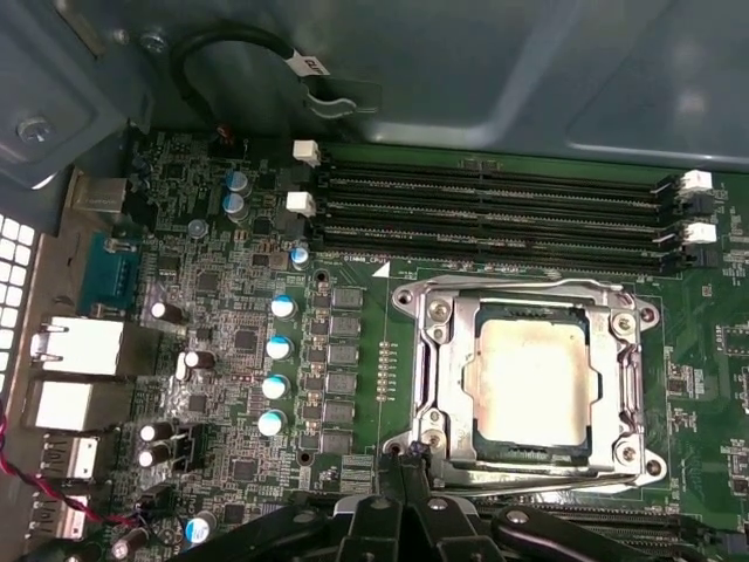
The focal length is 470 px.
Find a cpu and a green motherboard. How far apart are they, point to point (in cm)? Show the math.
Cpu: pixel (523, 382), depth ≈ 16.6 cm
Green motherboard: pixel (352, 350), depth ≈ 16.8 cm
Gap across the image ≈ 6.2 cm
Depth gap = 16.8 − 16.6 = 0.2 cm
Straight-line distance = √(gap across the image² + depth gap²) = √(6.2² + 0.2²) = 6.2 cm
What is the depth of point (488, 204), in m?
0.183
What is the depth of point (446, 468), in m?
0.165
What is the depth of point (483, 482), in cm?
16.5
